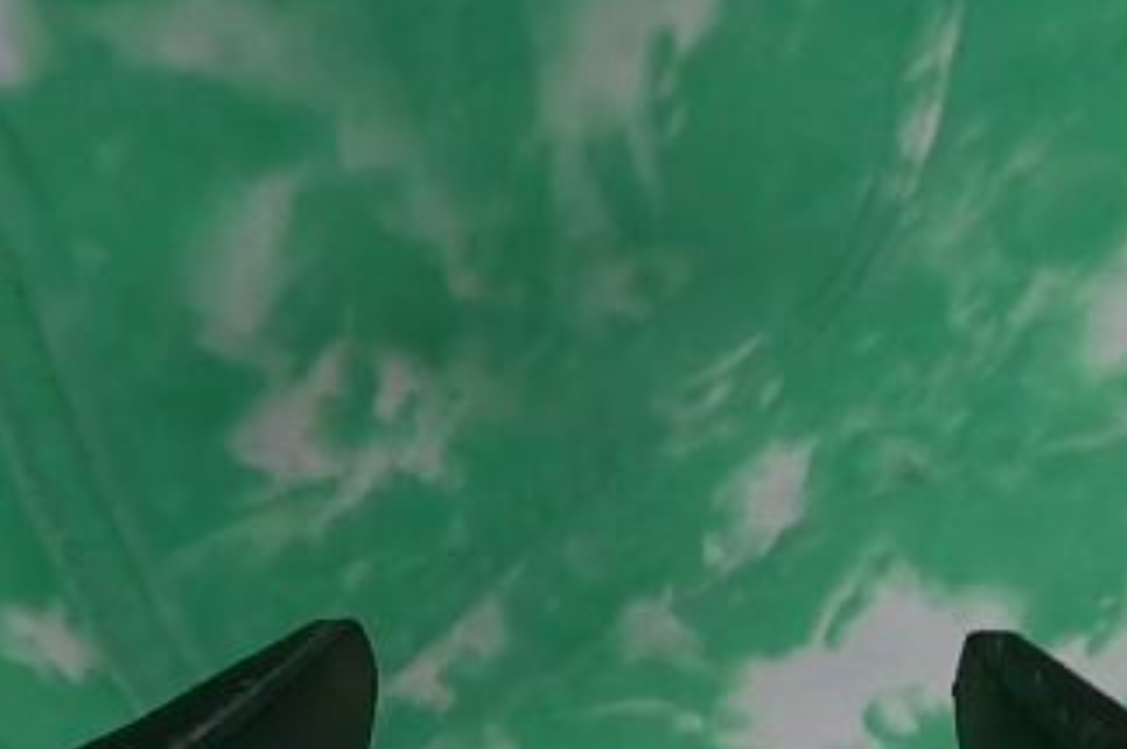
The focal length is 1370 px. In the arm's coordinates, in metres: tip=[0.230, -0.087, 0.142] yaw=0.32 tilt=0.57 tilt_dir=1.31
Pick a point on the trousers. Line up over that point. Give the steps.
Trousers: pixel (761, 225)
Going straight down, the gripper lands at: (466, 329)
Offset right in the image ≈ 0.057 m
Offset up in the image ≈ 0.016 m
Image right, in the arm's axes = (cos(yaw), sin(yaw)) = (cos(0.32), sin(0.32)) = (0.949, 0.315)
Image up, in the arm's axes = (-sin(yaw), cos(yaw)) = (-0.315, 0.949)
Move = offset right × image right + offset up × image up = 0.057 × (0.949, 0.315) + 0.016 × (-0.315, 0.949) = (0.049, 0.033) m
New position = tip + move = (0.230, -0.087) + (0.049, 0.033) = (0.279, -0.054) m
Length of the move = √(0.049² + 0.033²) = 0.059 m
Already lined up (within 0.02 m)? 0.059 ≥ 0.02, so no
